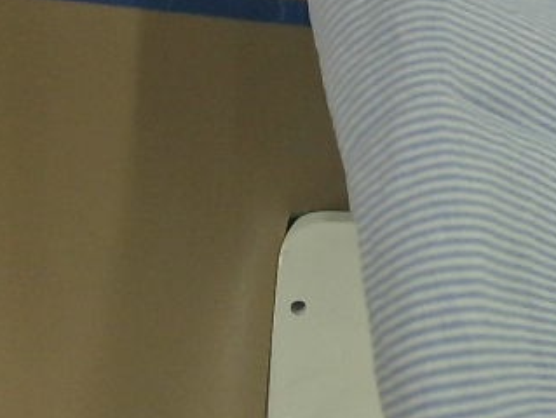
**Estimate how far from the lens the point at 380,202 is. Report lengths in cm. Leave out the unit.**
19

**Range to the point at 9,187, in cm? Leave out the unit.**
33

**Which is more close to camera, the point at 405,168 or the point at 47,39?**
point at 405,168

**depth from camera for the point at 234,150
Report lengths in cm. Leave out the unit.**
33

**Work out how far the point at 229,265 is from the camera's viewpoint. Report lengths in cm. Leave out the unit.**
35

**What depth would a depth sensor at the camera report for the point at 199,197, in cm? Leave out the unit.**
34

